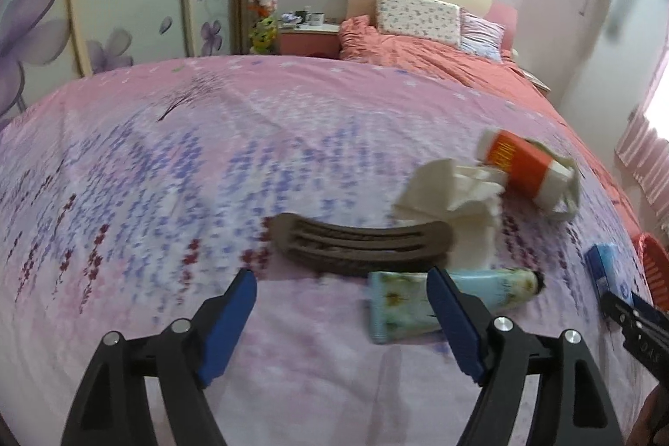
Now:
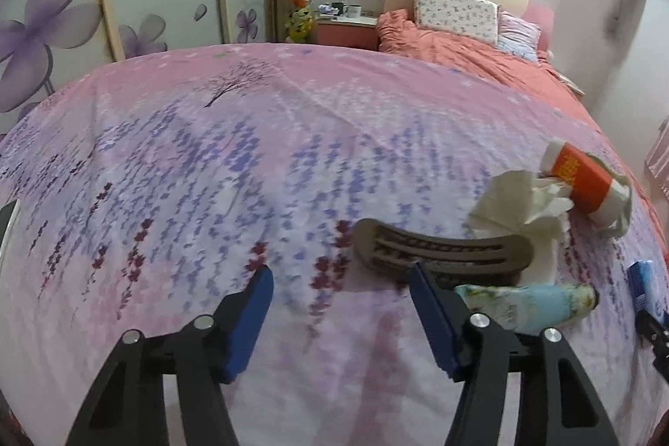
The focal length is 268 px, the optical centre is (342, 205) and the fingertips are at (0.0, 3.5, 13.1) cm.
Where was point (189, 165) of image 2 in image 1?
[141, 175]
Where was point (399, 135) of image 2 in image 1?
[331, 136]
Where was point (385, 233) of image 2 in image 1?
[303, 226]
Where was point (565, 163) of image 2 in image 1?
[500, 149]
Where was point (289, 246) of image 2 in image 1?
[219, 242]
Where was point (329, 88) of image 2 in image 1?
[272, 96]
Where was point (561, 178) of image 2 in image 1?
[497, 165]
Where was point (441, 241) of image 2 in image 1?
[361, 231]
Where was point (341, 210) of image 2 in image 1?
[267, 208]
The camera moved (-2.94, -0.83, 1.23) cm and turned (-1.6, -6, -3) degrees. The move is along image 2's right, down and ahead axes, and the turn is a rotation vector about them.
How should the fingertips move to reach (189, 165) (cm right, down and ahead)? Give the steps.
In image 1: (141, 175)
Lens distortion: too large to triangulate
Depth by eye ≈ 17.6 cm
Right of the camera ≈ -11.5 cm
Down from the camera ≈ -2.9 cm
From the fingertips = (right, down, depth) - fingertips = (-11.5, -2.9, 17.6) - (0.0, 3.5, 13.1) = (-11.5, -6.4, 4.5) cm
Between the fingers? no
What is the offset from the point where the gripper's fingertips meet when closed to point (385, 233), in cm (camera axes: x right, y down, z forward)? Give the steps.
In image 1: (303, 226)
Lens distortion: small
With the camera's turn undone = (303, 226) rotated by (1.6, 6, 3) degrees = (331, 217)
Shift in x = 331 - 385 = -54 px
Pixels from centre = 331 - 342 = -11 px
Depth = (focal length · move right - pixels from centre · move ahead) / shift = (268 · (-2.94) - (-11) · 1.23) / (-54) = (-787.92 - (-13.53)) / (-54) = -774.39 / (-54) = 14.3 cm
Right of the camera = (x - centre x) · depth / focal length = (385 - 342) · 14.3 / 268 = 2.3 cm
Down from the camera = (y - centre y) · depth / focal length = (233 - 205) · 14.3 / 268 = 1.5 cm
From the fingertips = (right, down, depth) - fingertips = (2.3, 1.5, 14.3) - (0.0, 3.5, 13.1) = (2.3, -2.0, 1.2) cm
Between the fingers? no
